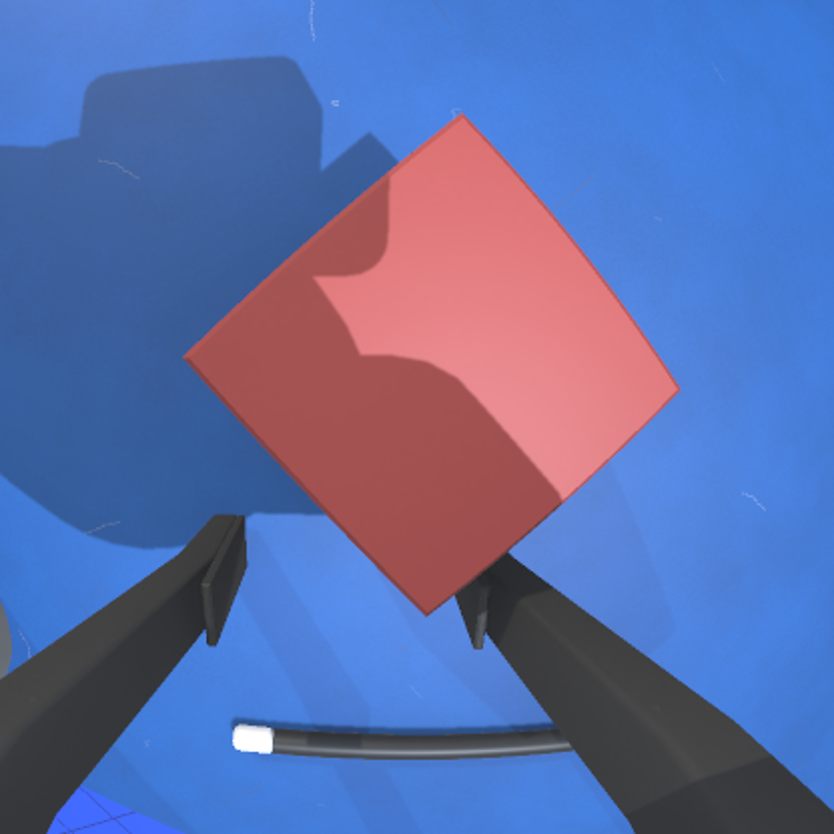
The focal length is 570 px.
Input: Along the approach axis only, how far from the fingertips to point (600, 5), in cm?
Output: 0.6
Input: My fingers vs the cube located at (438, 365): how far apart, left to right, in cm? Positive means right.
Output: 1.2
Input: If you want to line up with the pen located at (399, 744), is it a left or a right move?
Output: right
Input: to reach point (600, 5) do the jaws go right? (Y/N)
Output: Y
